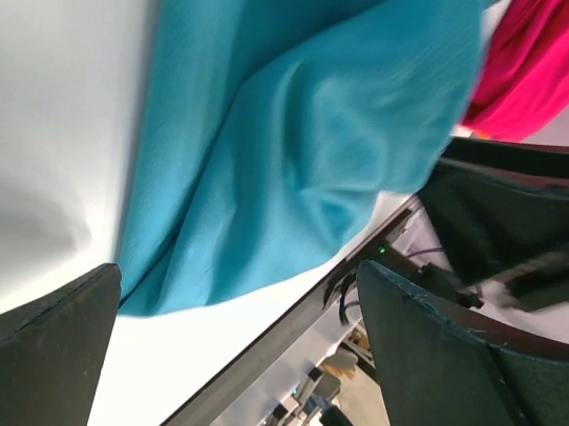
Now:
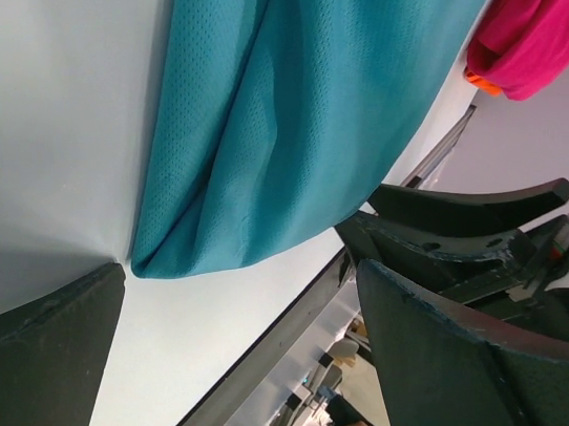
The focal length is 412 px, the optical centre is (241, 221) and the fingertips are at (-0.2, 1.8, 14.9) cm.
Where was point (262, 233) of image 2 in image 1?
[224, 282]
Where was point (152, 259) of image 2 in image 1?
[127, 300]
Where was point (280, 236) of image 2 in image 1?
[237, 285]
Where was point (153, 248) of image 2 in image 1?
[128, 291]
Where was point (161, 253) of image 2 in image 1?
[134, 296]
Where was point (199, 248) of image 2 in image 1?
[165, 294]
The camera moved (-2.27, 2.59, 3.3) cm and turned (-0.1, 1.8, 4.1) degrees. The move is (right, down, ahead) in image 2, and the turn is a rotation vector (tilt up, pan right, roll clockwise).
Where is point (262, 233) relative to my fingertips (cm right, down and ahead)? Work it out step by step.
Match in image 1: (224, 282)
Lens distortion: small
Corrected for the turn = (224, 282) rotated by (0.1, -1.8, -4.1) degrees = (215, 283)
Shift in y = 283 - 233 = 50 px
Pixels from centre = 283 - 221 = 62 px
Depth = (focal length * move down - pixels from centre * move ahead) / shift = (412 * 2.59 - 62 * 3.3) / 50 = (1067.08 - 204.6) / 50 = 862.48 / 50 = 17.2 cm
Right of the camera = (x - centre x) * depth / focal length = (262 - 241) * 17.2 / 412 = 0.9 cm
Down from the camera = (y - centre y) * depth / focal length = (233 - 221) * 17.2 / 412 = 0.5 cm
Offset = (right, down, depth) - fingertips = (0.9, 0.5, 17.2) - (-0.2, 1.8, 14.9) = (1.1, -1.3, 2.3) cm
Between the fingers? no
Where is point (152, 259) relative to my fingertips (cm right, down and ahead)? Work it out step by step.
Match in image 1: (127, 300)
Lens distortion: small
Corrected for the turn = (127, 300) rotated by (0.1, -1.8, -4.1) degrees = (119, 308)
Shift in y = 308 - 259 = 49 px
Pixels from centre = 308 - 221 = 87 px
Depth = (focal length * move down - pixels from centre * move ahead) / shift = (412 * 2.59 - 87 * 3.3) / 49 = (1067.08 - 287.1) / 49 = 779.98 / 49 = 15.9 cm
Right of the camera = (x - centre x) * depth / focal length = (152 - 241) * 15.9 / 412 = -3.4 cm
Down from the camera = (y - centre y) * depth / focal length = (259 - 221) * 15.9 / 412 = 1.5 cm
Offset = (right, down, depth) - fingertips = (-3.4, 1.5, 15.9) - (-0.2, 1.8, 14.9) = (-3.2, -0.3, 1.0) cm
Between the fingers? maybe
